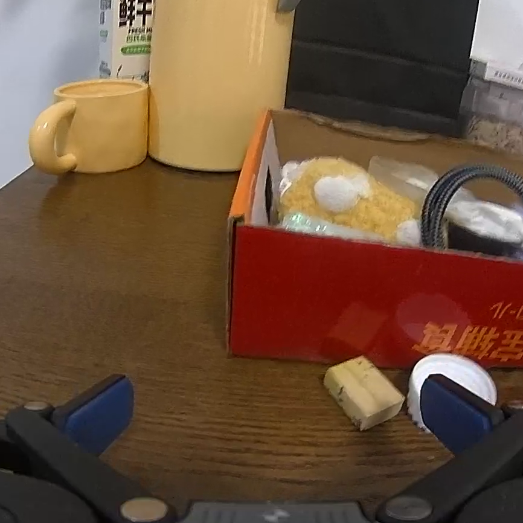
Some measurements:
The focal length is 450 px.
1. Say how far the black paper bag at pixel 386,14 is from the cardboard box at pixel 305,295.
~434 millimetres
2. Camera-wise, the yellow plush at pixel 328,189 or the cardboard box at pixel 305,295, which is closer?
The cardboard box
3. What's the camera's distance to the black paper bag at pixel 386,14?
~467 millimetres
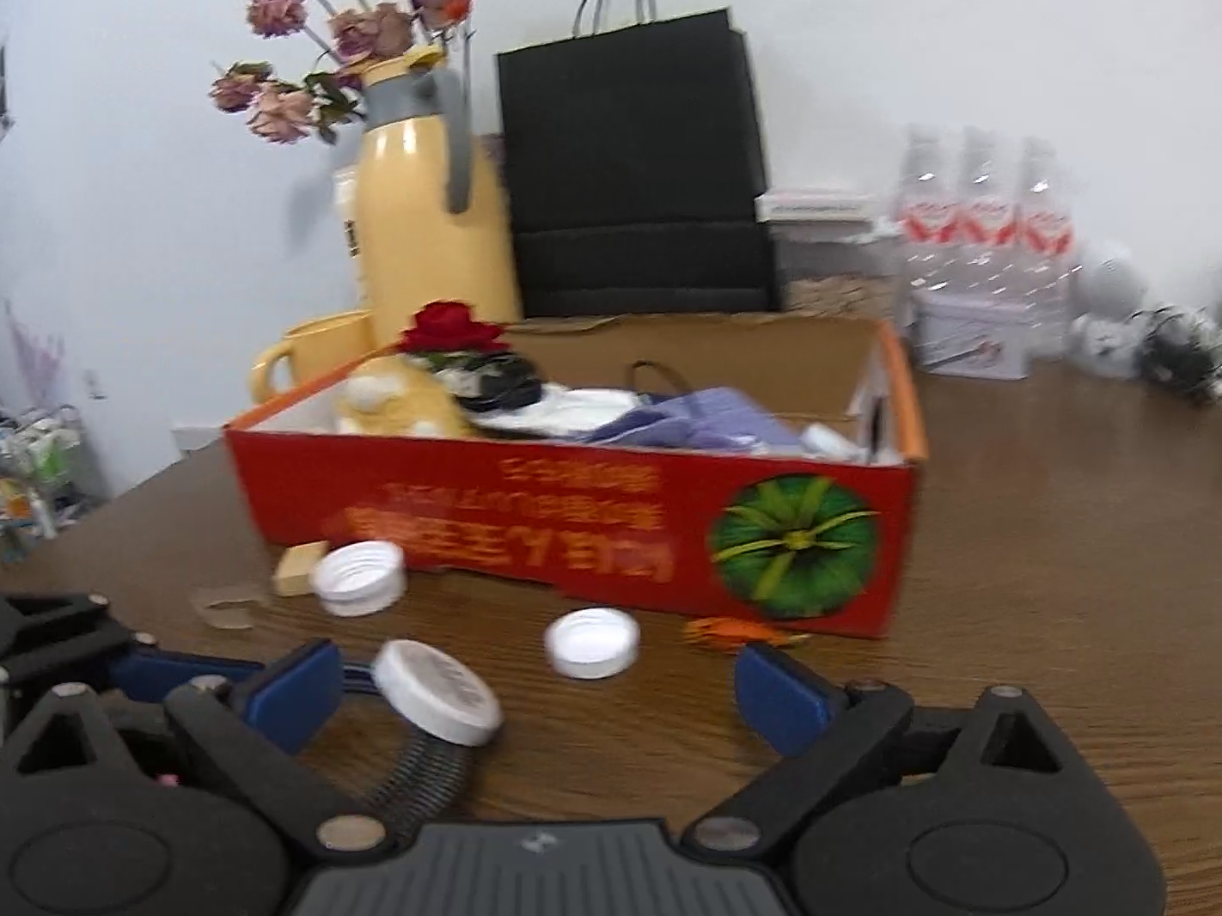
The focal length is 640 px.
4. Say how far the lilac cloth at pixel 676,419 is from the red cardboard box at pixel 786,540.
~78 millimetres
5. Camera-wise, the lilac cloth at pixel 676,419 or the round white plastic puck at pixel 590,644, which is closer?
The round white plastic puck
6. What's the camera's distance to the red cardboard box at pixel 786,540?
~204 millimetres
